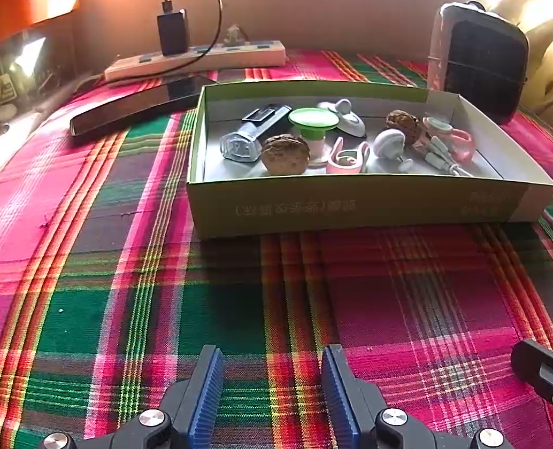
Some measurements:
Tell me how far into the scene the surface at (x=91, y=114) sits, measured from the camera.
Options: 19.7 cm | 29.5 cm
29.5 cm
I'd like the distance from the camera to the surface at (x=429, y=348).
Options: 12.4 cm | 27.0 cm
12.4 cm
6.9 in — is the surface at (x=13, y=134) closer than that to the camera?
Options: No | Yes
No
